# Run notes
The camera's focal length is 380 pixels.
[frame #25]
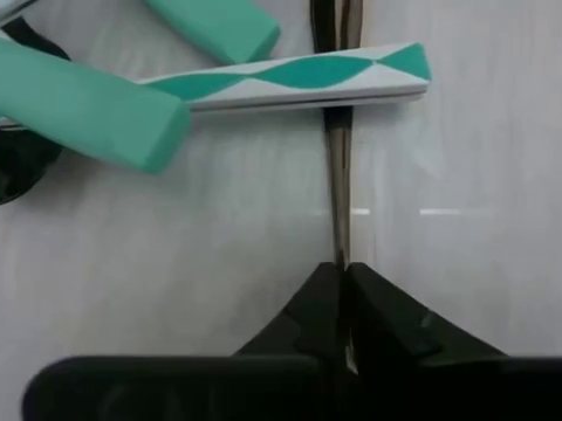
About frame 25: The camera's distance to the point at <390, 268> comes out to 100 mm.
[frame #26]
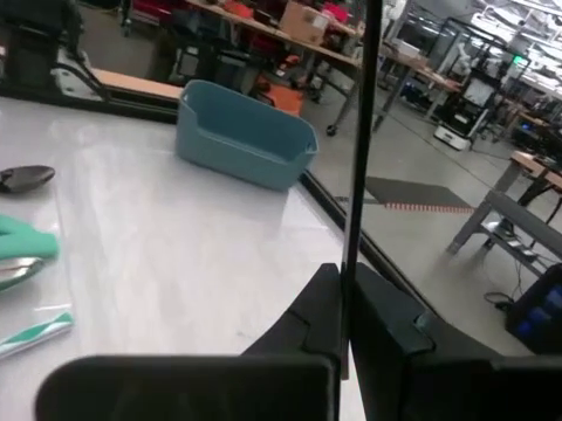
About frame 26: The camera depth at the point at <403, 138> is 4807 mm.
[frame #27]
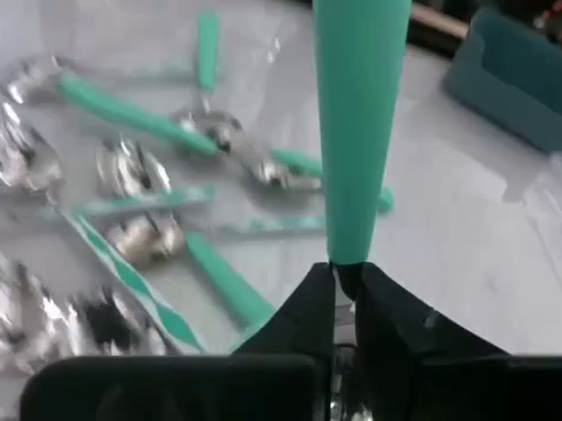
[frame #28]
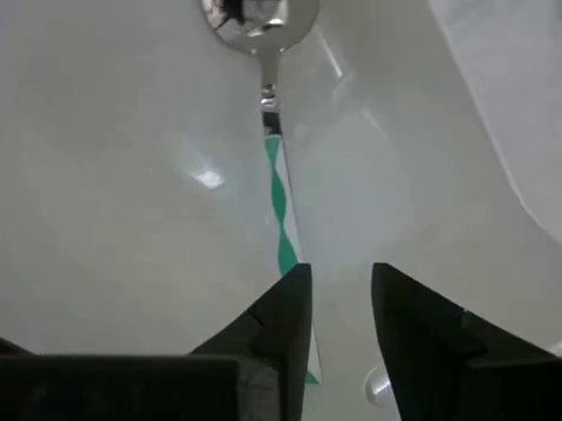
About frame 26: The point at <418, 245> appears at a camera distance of 2563 mm.
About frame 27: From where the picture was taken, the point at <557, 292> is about 307 mm away.
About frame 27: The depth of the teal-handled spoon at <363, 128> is 67 mm.
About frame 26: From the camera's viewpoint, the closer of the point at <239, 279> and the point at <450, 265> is the point at <239, 279>.
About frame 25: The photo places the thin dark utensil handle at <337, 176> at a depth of 99 mm.
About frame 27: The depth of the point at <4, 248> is 207 mm.
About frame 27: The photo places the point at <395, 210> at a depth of 314 mm.
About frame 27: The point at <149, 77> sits 333 mm from the camera.
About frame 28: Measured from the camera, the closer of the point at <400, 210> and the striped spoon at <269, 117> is the striped spoon at <269, 117>.
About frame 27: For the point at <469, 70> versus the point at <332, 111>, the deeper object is the point at <469, 70>.
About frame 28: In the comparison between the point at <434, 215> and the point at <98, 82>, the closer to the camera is the point at <98, 82>.
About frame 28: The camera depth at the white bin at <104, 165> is 156 mm.
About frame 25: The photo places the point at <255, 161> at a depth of 101 mm.
